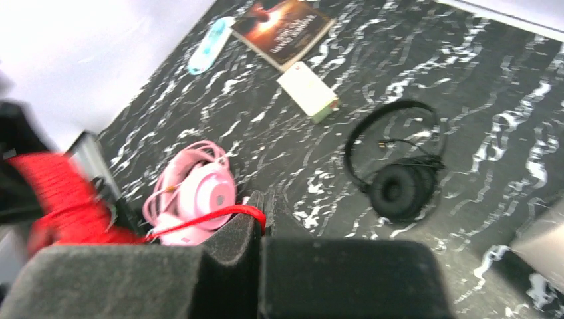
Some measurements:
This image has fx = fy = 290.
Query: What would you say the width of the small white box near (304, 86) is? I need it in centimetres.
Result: Best guess: 5.7 centimetres.
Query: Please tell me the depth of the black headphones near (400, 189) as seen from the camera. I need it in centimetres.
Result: About 35.4 centimetres.
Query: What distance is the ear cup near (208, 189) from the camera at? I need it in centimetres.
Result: It's 45.9 centimetres away.
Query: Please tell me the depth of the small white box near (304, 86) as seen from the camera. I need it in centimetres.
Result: It's 51.1 centimetres away.
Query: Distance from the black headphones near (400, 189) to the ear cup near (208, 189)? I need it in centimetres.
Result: 28.4 centimetres or so.
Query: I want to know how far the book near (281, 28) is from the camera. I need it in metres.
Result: Around 0.615 metres.
